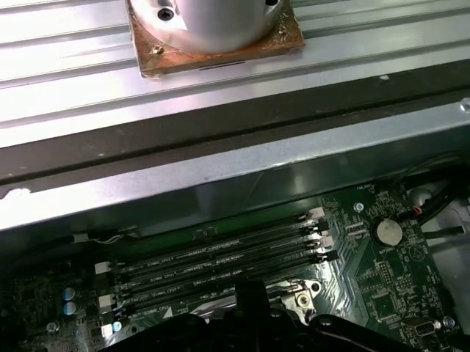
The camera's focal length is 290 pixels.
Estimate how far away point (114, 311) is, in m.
0.18
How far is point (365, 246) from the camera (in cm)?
21.7
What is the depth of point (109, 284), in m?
0.18
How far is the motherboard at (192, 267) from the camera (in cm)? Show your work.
Actual span ~ 28.1 cm
Edges: (45, 268), (435, 267)
Apparent span = sqrt((435 - 45)**2 + (268 - 267)**2) = 390 px
Distance from the camera = focal length * actual span / apparent span = 290 * 28.1 / 390 = 20.9 cm
